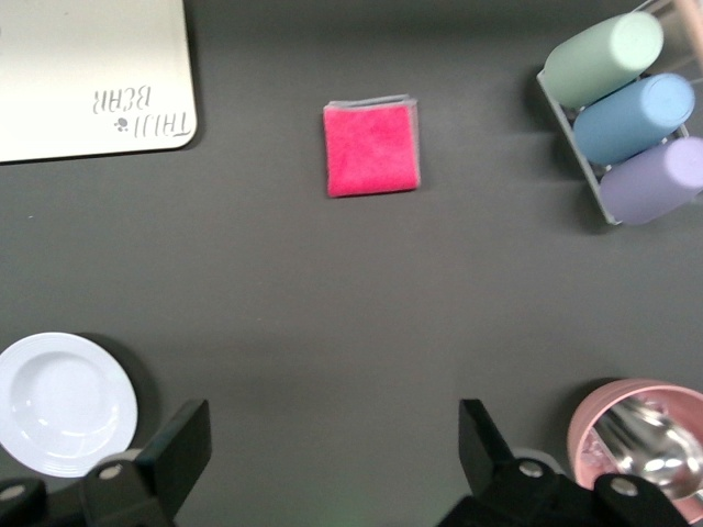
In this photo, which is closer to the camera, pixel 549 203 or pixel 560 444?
pixel 549 203

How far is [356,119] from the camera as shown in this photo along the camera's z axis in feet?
1.78

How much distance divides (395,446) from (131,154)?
0.56m

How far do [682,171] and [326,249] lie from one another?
40.6cm

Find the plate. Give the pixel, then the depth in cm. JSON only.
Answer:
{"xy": [60, 401], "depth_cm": 63.3}

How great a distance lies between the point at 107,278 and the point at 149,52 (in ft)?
1.05

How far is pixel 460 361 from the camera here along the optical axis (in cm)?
60.6

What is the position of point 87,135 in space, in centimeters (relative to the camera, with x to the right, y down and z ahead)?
(-36.8, -17.8, 57.9)

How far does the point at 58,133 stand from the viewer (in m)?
0.58

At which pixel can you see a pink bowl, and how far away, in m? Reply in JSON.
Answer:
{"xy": [615, 412], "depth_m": 0.573}

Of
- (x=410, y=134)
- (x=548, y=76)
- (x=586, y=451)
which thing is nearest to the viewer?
(x=548, y=76)

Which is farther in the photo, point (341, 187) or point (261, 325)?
point (261, 325)

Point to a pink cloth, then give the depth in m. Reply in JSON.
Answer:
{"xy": [372, 148], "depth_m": 0.548}

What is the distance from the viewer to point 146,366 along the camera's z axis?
630 millimetres

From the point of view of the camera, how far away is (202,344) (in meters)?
0.62

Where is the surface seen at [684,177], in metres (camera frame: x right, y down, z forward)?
(0.317, -0.085, 0.405)

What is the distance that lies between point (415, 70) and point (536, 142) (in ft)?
0.61

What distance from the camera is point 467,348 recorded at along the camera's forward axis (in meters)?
0.60

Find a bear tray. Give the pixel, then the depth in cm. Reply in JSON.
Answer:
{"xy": [93, 77], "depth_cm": 56.9}

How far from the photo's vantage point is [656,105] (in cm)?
40.0

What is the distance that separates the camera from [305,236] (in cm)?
59.0
